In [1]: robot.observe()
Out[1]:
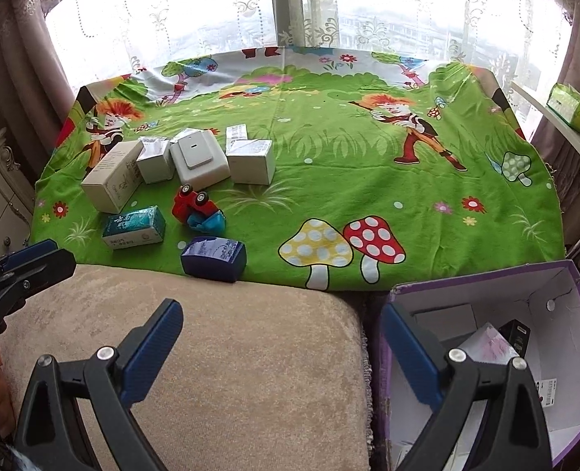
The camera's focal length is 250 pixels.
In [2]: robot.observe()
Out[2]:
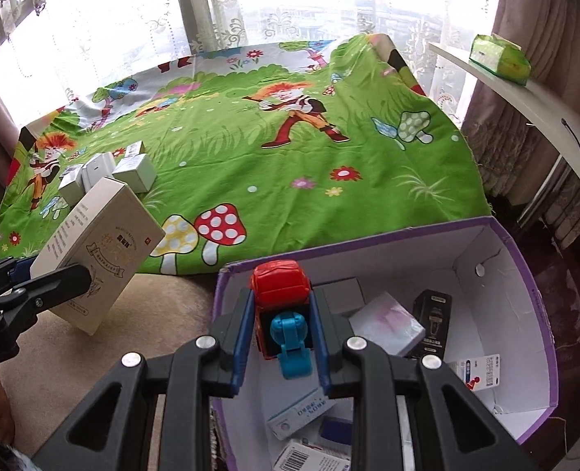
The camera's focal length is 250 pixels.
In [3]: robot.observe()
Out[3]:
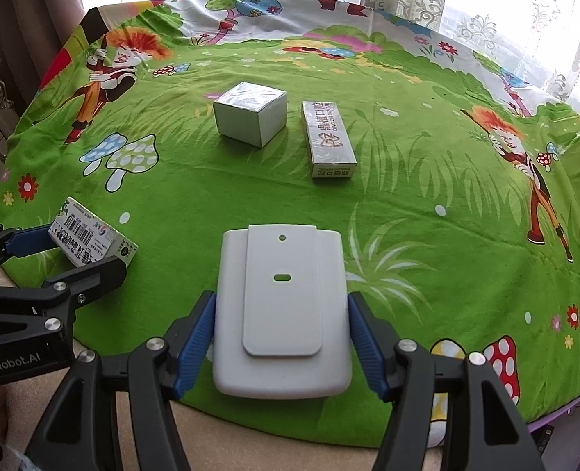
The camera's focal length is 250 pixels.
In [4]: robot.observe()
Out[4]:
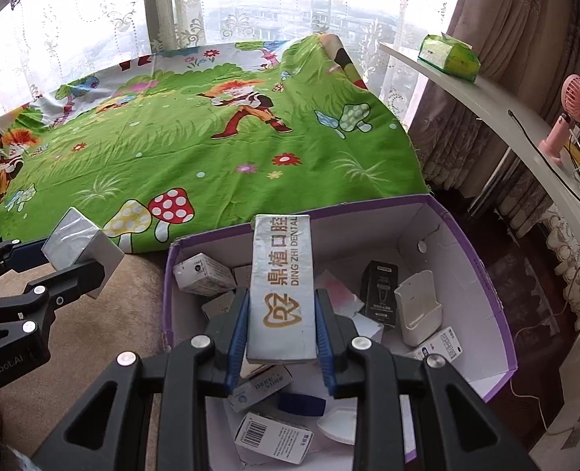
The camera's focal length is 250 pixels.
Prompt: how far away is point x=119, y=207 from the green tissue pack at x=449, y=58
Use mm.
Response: 650

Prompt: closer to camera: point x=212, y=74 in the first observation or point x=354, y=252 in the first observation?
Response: point x=354, y=252 in the first observation

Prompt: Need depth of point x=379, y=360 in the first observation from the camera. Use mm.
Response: 174

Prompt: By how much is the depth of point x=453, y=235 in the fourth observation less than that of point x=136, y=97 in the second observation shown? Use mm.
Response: 268

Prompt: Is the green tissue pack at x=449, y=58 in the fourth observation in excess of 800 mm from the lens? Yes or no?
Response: No

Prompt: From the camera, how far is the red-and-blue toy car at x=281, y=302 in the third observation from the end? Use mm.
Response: 114

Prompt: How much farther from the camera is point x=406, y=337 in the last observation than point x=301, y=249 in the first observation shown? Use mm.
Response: 41

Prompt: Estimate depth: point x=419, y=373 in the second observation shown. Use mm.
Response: 64

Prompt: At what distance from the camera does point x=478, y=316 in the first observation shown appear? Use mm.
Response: 227

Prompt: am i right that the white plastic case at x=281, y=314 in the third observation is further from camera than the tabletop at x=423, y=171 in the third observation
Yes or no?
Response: No

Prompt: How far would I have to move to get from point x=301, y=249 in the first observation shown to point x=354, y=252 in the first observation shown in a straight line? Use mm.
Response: 46

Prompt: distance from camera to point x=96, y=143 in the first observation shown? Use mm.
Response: 361

